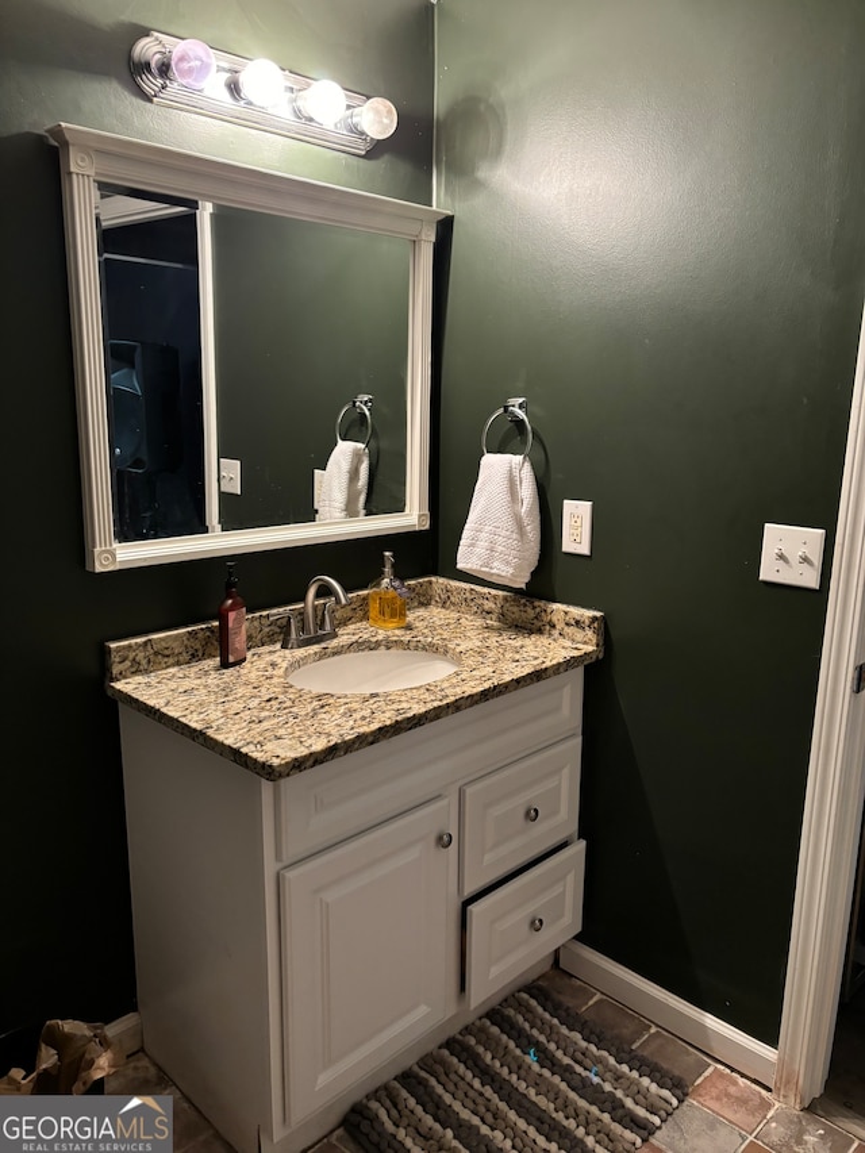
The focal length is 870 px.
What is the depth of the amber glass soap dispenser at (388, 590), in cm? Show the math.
Endpoints: (389, 551), (387, 630)
Actual span: about 18.6 cm
Span in the image = sqrt((389 - 387)^2 + (630 - 551)^2) = 79 px
Depth = focal length * actual span / span in the image = 870 * 18.6 / 79 = 204.8 cm
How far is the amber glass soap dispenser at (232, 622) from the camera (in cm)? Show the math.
Endpoints: (232, 562), (231, 668)
Actual span: about 21.2 cm
Span in the image = sqrt((232 - 231)^2 + (668 - 562)^2) = 106 px
Depth = focal length * actual span / span in the image = 870 * 21.2 / 106 = 174.0 cm
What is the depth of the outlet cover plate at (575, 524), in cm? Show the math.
Endpoints: (577, 499), (575, 555)
Actual span: about 12.4 cm
Span in the image = sqrt((577 - 575)^2 + (555 - 499)^2) = 56 px
Depth = focal length * actual span / span in the image = 870 * 12.4 / 56 = 192.6 cm
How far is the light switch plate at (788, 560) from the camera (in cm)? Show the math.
Endpoints: (760, 553), (823, 560)
Actual span: about 11.7 cm
Span in the image = sqrt((823 - 760)^2 + (560 - 553)^2) = 63 px
Depth = focal length * actual span / span in the image = 870 * 11.7 / 63 = 161.6 cm
